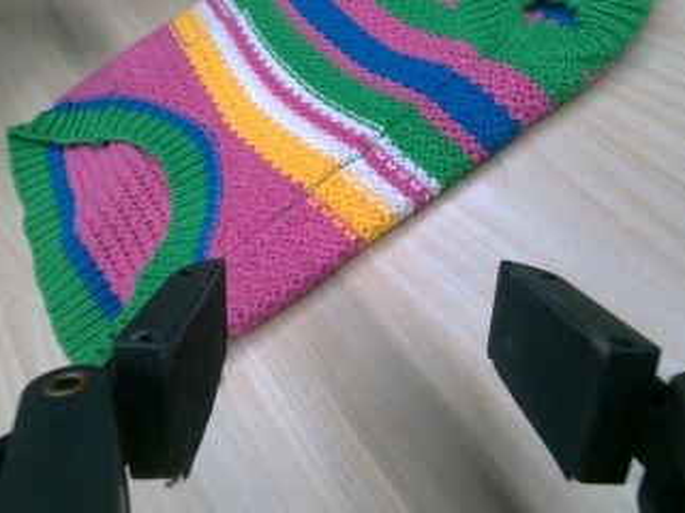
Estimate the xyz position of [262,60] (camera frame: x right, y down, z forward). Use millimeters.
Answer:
(-35, -84, 197)

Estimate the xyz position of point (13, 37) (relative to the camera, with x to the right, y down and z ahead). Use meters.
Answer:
(-0.197, -0.132, 0.265)

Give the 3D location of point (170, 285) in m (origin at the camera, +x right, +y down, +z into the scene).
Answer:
(-0.032, 0.005, 0.084)

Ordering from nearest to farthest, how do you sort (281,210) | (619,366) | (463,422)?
(619,366), (463,422), (281,210)

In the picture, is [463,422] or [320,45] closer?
[463,422]

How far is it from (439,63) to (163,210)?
0.386 ft

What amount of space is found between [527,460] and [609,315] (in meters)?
0.061

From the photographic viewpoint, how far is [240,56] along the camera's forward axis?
20.1cm

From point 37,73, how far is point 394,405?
0.257 metres

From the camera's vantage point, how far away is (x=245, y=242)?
0.157 metres

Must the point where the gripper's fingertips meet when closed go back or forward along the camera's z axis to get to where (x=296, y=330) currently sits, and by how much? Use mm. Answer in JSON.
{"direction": "forward", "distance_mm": 34}

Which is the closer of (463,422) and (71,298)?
(463,422)

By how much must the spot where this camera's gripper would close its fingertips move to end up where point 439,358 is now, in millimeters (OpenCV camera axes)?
(26, 22, 22)

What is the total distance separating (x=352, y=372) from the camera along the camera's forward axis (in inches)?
5.42

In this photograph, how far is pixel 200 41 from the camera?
20.9cm

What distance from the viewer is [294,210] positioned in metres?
0.158

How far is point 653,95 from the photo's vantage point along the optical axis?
157mm

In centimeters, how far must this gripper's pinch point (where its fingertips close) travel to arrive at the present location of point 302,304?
4.2

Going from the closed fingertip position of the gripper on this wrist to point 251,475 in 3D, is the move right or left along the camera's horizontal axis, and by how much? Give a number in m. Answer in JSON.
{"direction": "left", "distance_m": 0.028}

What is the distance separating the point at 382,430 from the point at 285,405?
0.096 ft

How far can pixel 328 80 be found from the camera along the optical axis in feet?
0.600

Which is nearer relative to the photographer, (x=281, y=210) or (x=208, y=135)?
(x=281, y=210)

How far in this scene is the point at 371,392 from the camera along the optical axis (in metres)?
0.134

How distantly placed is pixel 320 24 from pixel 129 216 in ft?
0.371

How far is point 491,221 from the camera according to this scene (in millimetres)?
150

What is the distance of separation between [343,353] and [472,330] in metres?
0.038

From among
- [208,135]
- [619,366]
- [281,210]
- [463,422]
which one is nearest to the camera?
[619,366]
